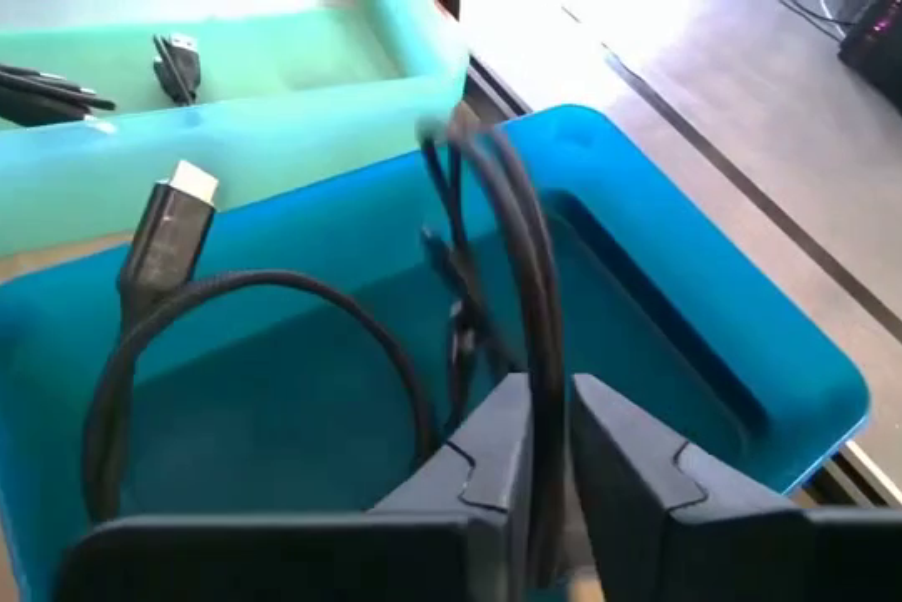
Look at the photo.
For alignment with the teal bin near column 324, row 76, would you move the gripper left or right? left
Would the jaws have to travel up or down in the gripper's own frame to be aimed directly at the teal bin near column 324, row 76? up
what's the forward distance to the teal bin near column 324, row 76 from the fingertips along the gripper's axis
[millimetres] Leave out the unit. 272
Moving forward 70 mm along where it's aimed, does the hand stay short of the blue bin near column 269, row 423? yes
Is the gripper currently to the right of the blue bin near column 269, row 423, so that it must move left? yes
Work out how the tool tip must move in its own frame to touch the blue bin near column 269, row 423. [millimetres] left: 106; down: 68; forward: 92
